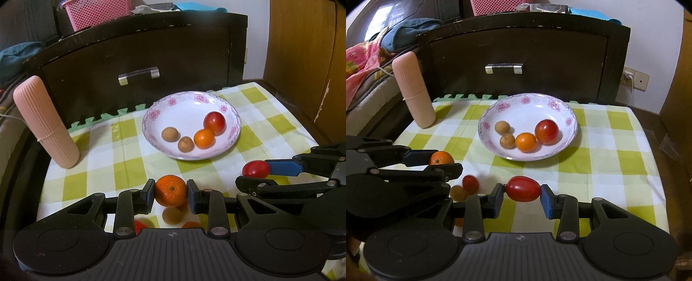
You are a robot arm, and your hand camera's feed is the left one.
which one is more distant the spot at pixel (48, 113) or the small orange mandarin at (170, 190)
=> the spot at pixel (48, 113)
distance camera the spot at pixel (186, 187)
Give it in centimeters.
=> 14.6 cm
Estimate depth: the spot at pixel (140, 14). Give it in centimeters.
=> 29.7 cm
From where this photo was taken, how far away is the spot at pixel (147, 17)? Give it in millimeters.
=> 243 mm
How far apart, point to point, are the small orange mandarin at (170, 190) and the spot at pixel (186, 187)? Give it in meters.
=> 0.016 m
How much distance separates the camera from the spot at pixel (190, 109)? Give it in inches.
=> 13.7 in
